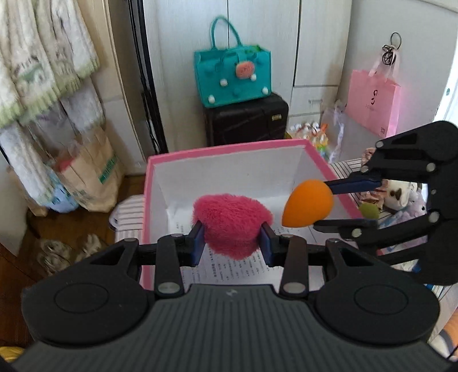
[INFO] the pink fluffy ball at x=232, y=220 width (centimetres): 5
